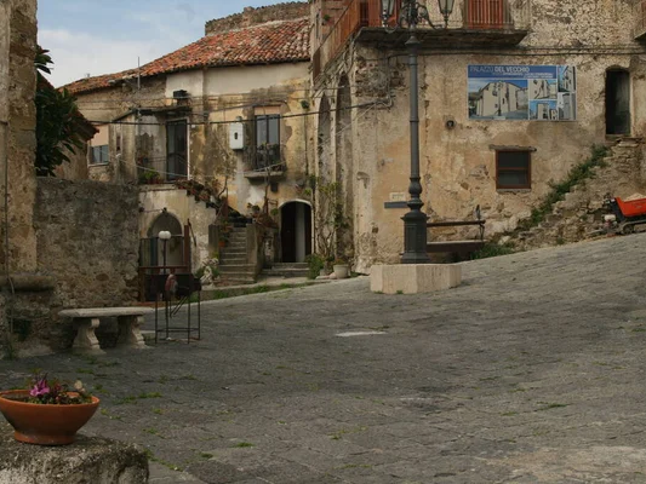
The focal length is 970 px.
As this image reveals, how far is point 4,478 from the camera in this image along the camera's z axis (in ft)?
12.6

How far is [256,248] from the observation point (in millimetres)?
29530

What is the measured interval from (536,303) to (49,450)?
1138 centimetres

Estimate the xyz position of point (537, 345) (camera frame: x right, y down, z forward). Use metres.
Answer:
(2.37, 1.14, 10.70)

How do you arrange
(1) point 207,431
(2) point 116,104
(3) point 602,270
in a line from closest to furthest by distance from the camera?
(1) point 207,431 → (3) point 602,270 → (2) point 116,104

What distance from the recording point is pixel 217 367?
964 centimetres

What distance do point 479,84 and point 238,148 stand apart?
10200 millimetres

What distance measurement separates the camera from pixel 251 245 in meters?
29.4

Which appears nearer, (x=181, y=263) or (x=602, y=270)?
(x=602, y=270)

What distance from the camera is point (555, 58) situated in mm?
25318

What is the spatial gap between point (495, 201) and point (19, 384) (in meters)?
18.4

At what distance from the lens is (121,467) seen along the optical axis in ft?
12.8

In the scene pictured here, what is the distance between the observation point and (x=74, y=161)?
23777 mm

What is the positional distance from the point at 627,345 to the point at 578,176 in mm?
15692

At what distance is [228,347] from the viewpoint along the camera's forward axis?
36.7 ft

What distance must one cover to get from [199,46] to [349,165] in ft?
39.6

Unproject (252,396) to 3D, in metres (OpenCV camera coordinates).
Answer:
(-0.58, 1.27, 8.00)

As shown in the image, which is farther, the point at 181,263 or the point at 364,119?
the point at 181,263

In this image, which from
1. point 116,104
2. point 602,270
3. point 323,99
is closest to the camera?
point 602,270

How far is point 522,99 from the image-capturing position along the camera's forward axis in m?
25.2

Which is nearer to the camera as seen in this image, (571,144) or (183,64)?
(571,144)

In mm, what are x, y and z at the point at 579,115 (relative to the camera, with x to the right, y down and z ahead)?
(6749, -3327, 25454)

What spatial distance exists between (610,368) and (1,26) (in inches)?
269
